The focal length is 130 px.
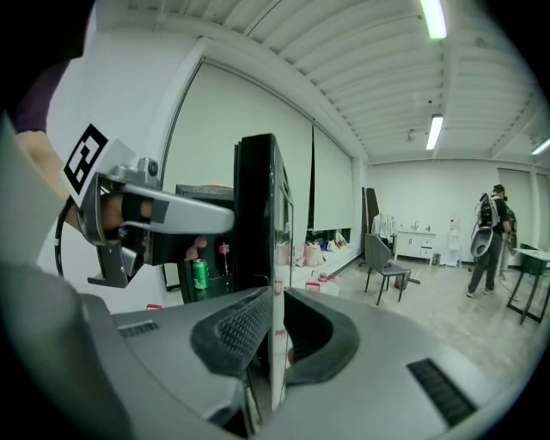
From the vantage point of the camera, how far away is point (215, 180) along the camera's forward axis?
0.964 metres

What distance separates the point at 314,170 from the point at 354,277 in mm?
1894

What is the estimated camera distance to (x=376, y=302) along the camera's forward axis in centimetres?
121.2

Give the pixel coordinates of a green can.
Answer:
(199,274)

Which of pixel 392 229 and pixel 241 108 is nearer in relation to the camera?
pixel 241 108

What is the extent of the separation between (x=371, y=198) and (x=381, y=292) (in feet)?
7.763

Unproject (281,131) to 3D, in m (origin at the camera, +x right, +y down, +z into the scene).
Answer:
(0.049, -1.091, 1.398)

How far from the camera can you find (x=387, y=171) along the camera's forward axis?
290.5cm

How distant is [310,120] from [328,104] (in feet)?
1.477

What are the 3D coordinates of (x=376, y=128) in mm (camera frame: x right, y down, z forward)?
(2085, -1934, 1979)

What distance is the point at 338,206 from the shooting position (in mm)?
2387

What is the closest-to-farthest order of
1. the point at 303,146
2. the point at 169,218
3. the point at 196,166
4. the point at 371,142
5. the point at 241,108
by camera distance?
1. the point at 169,218
2. the point at 196,166
3. the point at 241,108
4. the point at 303,146
5. the point at 371,142

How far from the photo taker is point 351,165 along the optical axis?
2912mm

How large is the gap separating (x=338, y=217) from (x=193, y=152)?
2460mm

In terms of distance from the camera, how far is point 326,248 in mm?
2293

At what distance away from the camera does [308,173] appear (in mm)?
1792

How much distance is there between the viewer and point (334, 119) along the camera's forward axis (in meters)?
1.835

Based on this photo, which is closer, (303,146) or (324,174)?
(303,146)
